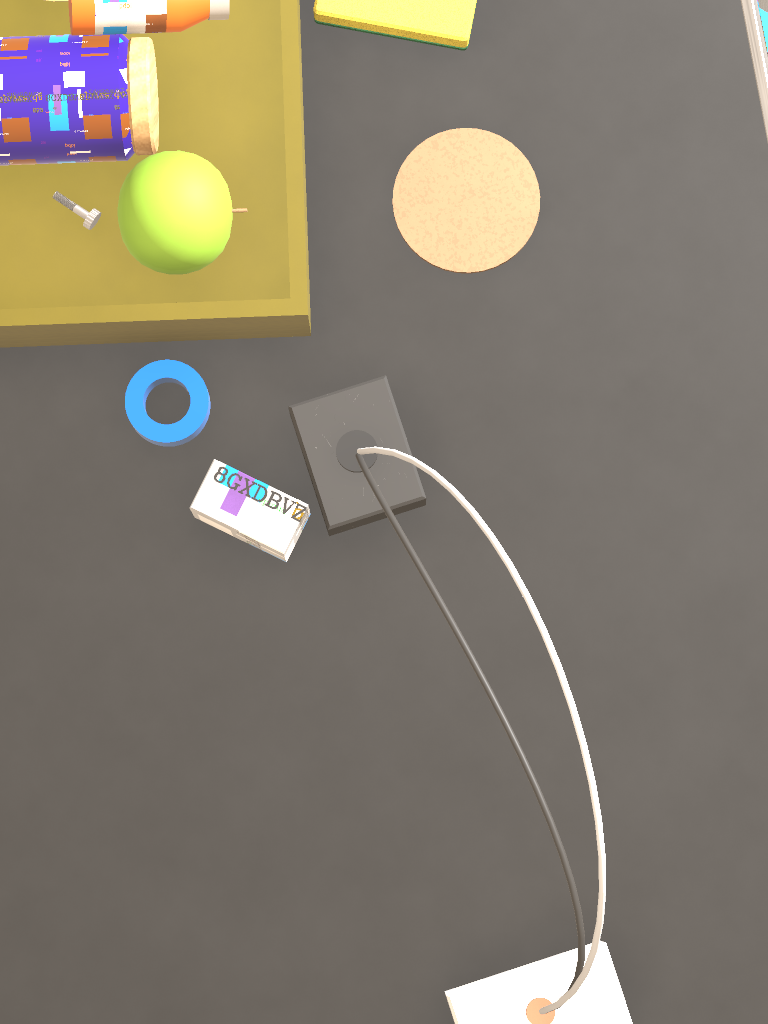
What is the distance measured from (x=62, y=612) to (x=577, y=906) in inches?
16.20

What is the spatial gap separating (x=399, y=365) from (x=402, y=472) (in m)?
0.088

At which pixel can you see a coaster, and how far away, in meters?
(466, 200), 1.978 meters

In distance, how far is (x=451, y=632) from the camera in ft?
6.380

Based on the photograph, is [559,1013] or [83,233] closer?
[559,1013]

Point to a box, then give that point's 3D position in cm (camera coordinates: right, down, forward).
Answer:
[250,510], at (-8.8, -0.1, 190.2)

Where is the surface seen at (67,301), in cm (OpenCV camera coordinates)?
(-21.6, -14.4, 197.1)

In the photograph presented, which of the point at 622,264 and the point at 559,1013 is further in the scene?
the point at 622,264

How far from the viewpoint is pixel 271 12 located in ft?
6.548

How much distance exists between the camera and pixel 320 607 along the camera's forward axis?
1947 millimetres

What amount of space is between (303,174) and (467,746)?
397 mm

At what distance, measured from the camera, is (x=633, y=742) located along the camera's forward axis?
1935 millimetres

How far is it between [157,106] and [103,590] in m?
0.332

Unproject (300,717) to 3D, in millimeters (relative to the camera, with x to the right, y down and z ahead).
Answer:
(-56, 138, 1938)

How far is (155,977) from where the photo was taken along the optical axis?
6.287 feet

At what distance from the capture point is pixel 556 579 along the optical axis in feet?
6.394

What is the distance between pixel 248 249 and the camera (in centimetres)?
197.5

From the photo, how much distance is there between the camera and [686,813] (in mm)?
1929
